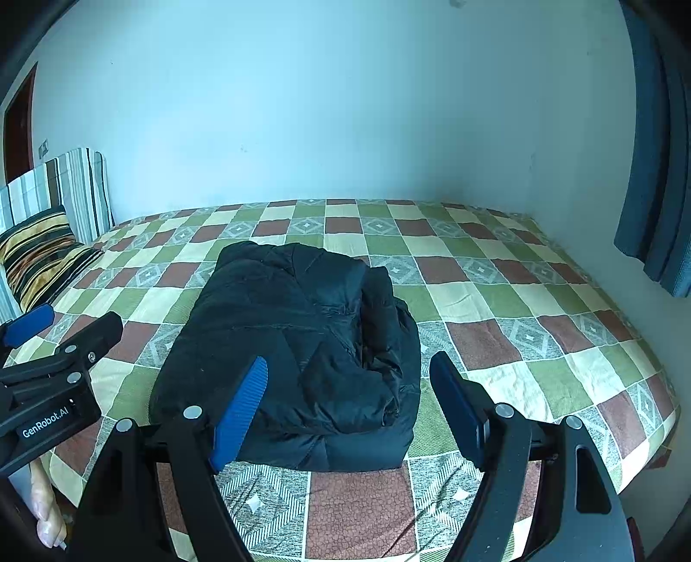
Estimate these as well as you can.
[request] Tell me by how much the spot at pixel (517,143) is farther from the camera than the spot at pixel (372,464).
(A) 915 mm
(B) 355 mm
(C) 570 mm
[reply] (C)
[request] Ranking the spot at pixel (228,81) and the spot at pixel (274,342) by distance from the camera, which comes out farther?
(A) the spot at pixel (228,81)
(B) the spot at pixel (274,342)
[reply] (A)
[request] Compute the norm of the vector from the spot at pixel (325,369) to the spot at pixel (312,236).
(A) 507 mm
(B) 1016 mm
(C) 718 mm
(D) 1437 mm
[reply] (A)
[request] What distance is there between the spot at pixel (334,276) and the spot at pixel (228,81)?
(A) 932 mm
(B) 430 mm
[reply] (A)
[request] Report the depth value at the spot at pixel (334,276).
(A) 325 mm
(B) 564 mm
[reply] (A)
